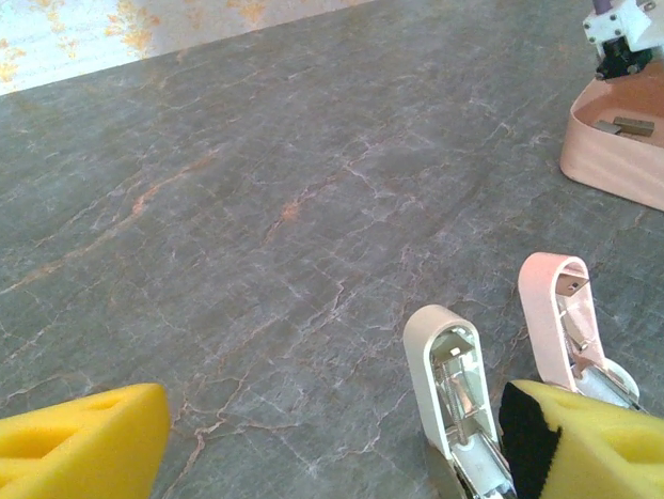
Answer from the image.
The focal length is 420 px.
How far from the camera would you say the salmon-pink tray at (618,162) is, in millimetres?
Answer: About 262 mm.
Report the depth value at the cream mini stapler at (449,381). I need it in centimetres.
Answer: 14.4 cm.
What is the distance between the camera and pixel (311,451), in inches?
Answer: 7.1 in or so.
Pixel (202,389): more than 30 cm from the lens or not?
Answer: No
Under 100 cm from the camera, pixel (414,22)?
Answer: Yes
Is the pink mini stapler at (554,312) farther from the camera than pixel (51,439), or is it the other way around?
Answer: The pink mini stapler at (554,312) is the farther one.
